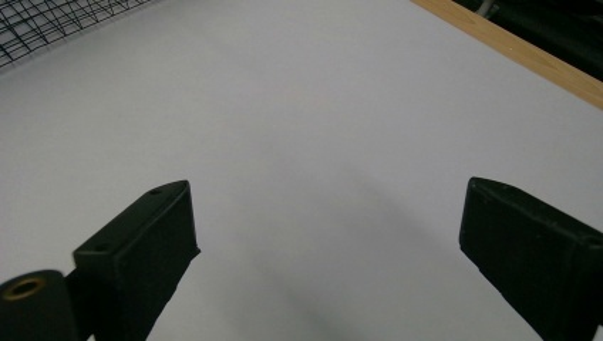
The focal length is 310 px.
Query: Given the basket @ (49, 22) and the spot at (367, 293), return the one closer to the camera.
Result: The spot at (367, 293)
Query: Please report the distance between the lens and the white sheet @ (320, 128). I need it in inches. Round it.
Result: Around 9 in
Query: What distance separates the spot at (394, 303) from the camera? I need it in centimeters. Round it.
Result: Around 17 cm
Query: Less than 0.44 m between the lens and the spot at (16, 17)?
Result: Yes
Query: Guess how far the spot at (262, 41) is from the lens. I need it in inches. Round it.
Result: Around 10 in
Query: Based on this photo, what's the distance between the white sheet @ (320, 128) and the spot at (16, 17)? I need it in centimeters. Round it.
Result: Around 26 cm
